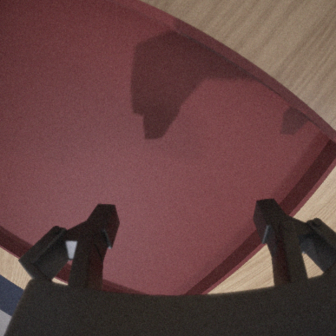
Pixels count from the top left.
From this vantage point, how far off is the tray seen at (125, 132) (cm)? 12.9 cm
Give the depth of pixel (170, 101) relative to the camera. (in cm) 11.9 cm
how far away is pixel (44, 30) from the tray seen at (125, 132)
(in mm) 82 mm
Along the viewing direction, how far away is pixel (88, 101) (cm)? 12.1 cm
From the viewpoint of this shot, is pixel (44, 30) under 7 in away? Yes
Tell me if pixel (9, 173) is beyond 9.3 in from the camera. No
